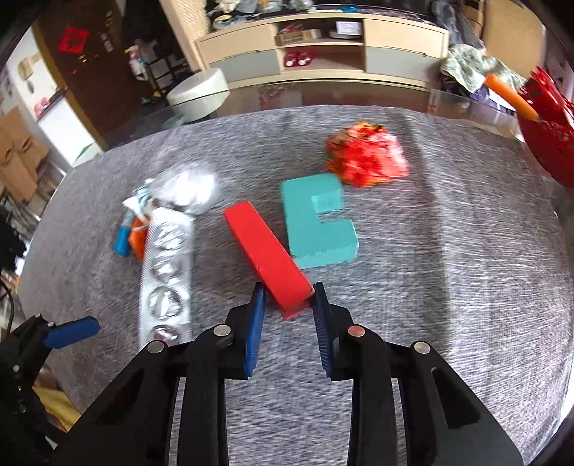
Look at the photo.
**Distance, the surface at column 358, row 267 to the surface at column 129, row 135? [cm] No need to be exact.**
About 48 cm

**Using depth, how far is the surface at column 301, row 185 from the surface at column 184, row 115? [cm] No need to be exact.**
About 31 cm

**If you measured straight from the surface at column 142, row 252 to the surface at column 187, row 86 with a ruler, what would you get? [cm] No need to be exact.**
About 118 cm

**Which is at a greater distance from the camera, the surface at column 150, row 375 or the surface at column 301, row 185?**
The surface at column 301, row 185

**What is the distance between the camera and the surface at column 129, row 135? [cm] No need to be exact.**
About 34 cm

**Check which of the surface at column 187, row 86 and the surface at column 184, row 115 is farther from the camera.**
The surface at column 187, row 86

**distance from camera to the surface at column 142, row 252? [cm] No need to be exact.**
About 15 cm

